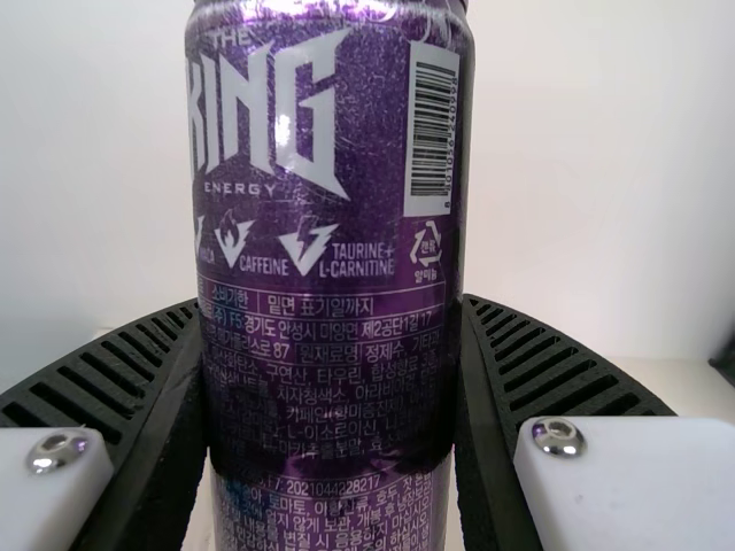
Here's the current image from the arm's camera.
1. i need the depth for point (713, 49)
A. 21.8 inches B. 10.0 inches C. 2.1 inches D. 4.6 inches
B
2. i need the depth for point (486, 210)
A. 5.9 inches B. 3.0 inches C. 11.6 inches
C
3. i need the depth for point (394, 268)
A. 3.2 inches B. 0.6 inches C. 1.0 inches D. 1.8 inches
A
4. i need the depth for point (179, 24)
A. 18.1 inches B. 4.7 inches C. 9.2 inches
C
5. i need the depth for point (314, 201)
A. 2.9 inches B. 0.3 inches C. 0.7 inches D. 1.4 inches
A
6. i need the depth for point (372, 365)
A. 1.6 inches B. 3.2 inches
B
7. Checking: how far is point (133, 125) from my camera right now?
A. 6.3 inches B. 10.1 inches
B
